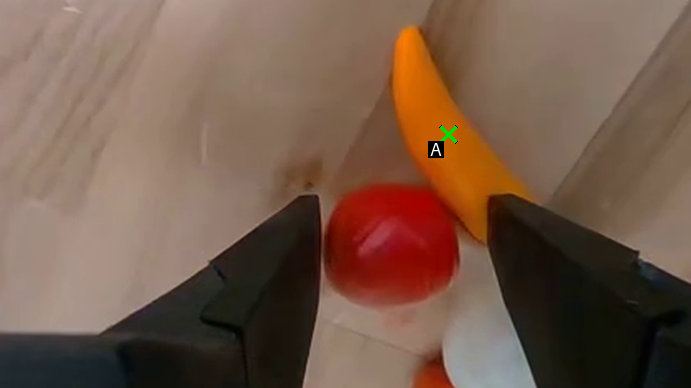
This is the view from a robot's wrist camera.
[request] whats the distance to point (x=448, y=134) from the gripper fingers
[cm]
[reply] Point (x=448, y=134) lies roughly 2.1cm from the fingertips.
